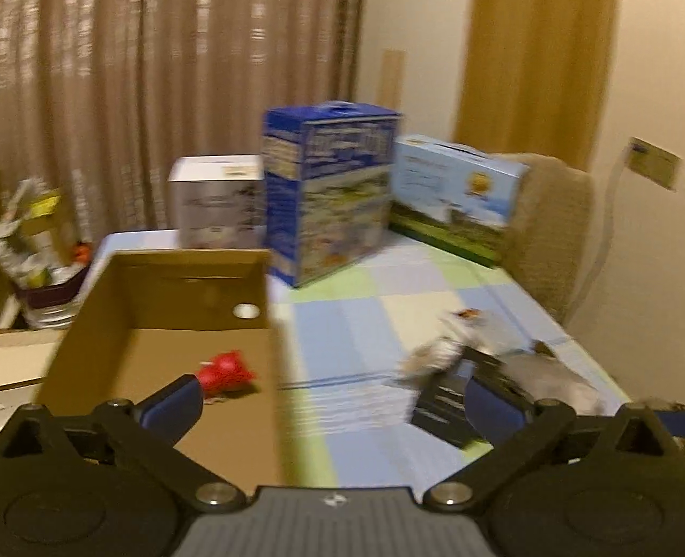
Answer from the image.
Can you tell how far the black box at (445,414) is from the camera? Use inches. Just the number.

16.5

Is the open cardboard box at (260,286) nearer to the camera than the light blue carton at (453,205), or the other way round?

open cardboard box

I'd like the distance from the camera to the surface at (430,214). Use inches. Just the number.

32.5

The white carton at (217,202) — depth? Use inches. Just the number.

23.2

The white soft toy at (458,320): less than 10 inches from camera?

no

